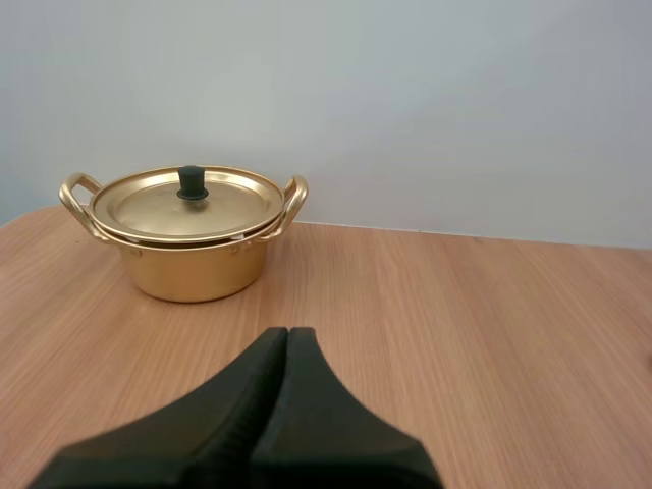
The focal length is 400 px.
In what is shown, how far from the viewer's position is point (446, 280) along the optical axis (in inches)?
16.38

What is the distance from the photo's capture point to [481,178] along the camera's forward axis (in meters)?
0.47

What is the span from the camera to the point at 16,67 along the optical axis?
16.26 inches

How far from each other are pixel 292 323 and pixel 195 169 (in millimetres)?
162

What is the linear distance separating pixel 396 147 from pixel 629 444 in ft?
1.10

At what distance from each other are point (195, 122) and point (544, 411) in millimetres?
430

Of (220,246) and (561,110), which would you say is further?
(561,110)

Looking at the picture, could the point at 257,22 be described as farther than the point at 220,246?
Yes

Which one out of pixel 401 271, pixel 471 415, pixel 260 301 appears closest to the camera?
pixel 471 415

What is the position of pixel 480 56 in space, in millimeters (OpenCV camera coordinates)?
(151, -192, 403)

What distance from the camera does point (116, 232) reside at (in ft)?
0.99

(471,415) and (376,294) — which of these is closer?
(471,415)

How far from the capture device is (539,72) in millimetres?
410

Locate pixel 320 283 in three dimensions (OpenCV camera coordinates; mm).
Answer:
(-13, 39, 392)

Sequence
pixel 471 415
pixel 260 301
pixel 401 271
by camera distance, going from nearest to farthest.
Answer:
pixel 471 415
pixel 260 301
pixel 401 271

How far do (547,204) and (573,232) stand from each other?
0.06 metres

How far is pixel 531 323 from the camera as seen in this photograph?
36.6 centimetres

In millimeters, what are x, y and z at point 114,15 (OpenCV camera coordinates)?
(-215, -225, 386)

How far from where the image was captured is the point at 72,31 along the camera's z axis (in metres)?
0.39

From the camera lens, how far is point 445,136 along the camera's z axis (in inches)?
17.55

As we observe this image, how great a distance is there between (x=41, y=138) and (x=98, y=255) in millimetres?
170

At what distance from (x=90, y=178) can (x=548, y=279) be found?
1.564 feet

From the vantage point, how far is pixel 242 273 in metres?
0.35
